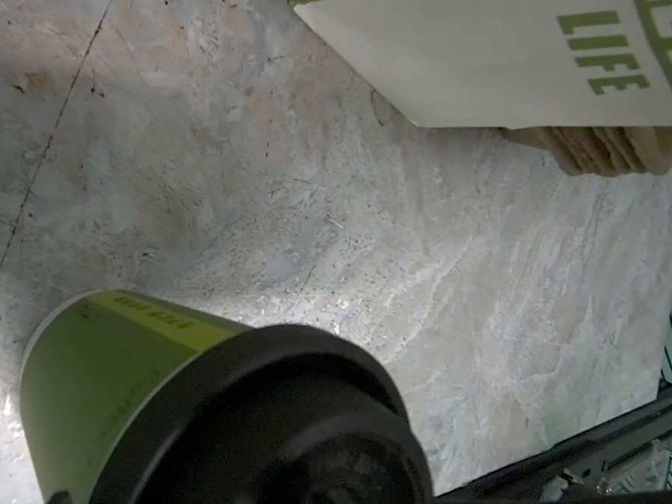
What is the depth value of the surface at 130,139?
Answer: The depth is 18.0 centimetres.
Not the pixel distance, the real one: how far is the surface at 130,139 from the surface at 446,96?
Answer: It comes to 15.2 centimetres.
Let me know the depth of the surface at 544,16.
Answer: 19.2 centimetres.
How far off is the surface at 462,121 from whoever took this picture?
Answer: The depth is 28.2 centimetres.
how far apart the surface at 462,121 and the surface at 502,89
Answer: Just about 4.2 centimetres.
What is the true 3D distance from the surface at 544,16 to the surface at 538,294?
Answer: About 27.7 centimetres apart.
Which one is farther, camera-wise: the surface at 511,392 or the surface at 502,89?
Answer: Farther: the surface at 511,392
